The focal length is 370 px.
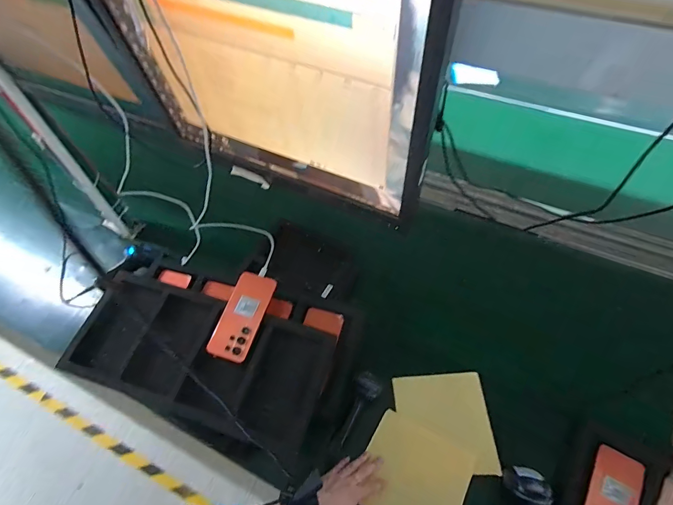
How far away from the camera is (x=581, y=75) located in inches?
11.59

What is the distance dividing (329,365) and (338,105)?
47.9cm

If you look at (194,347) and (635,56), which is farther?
(194,347)

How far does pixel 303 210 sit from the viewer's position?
883 mm

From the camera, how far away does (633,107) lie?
291 mm

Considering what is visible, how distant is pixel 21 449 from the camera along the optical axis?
138.9 centimetres

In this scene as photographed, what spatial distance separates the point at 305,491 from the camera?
1.738 feet

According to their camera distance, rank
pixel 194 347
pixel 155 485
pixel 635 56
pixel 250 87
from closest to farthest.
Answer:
pixel 635 56, pixel 250 87, pixel 194 347, pixel 155 485

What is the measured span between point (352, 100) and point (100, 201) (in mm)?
870

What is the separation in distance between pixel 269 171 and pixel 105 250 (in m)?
0.806

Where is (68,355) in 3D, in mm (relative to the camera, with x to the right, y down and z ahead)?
(-505, 195, 676)

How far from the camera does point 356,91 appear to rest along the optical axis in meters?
0.332

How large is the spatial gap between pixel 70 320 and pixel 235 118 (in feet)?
2.670

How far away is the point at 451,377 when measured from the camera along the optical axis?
75.7cm

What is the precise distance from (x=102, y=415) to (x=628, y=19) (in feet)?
6.067

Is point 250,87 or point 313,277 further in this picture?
point 313,277

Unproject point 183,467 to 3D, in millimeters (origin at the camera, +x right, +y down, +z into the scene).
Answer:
(-584, 817, 1349)

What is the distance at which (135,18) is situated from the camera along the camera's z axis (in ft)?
1.183

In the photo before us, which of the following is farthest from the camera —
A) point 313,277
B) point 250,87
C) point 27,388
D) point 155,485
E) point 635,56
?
point 27,388

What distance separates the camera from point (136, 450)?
4.519ft

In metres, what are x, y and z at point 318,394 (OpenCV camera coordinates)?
(-0.034, 0.259, 0.658)

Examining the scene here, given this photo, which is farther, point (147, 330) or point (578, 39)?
point (147, 330)

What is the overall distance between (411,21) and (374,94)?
2.76 inches
